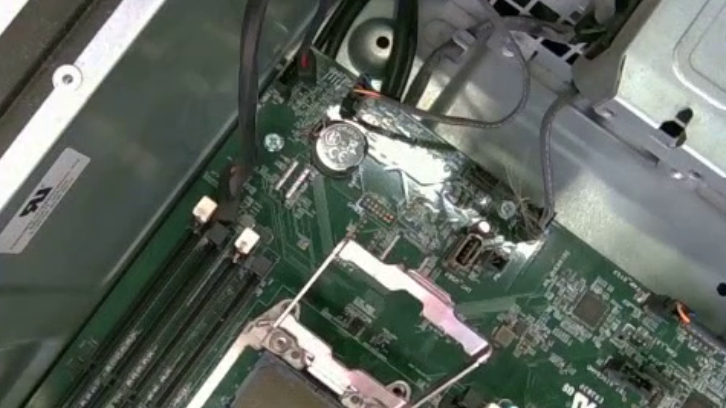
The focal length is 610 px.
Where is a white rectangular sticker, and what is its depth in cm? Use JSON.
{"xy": [57, 181], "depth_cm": 14.4}
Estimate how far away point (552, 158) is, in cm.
26.8
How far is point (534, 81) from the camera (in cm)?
27.1
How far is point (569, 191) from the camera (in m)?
0.266
